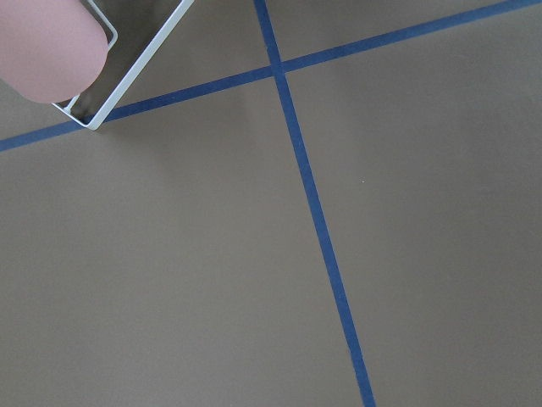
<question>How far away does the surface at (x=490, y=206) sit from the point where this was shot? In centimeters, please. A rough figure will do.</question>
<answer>Looks like 34 cm.</answer>
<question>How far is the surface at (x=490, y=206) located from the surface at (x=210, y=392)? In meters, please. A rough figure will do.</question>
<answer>My estimate is 0.29 m.</answer>
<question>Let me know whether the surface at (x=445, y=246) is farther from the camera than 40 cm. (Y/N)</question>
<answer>N</answer>
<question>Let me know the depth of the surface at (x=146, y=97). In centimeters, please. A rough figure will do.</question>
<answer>I'd say 35 cm.</answer>
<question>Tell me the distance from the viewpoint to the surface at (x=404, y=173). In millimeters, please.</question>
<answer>Roughly 343 mm.</answer>
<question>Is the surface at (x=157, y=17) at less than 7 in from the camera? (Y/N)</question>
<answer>N</answer>
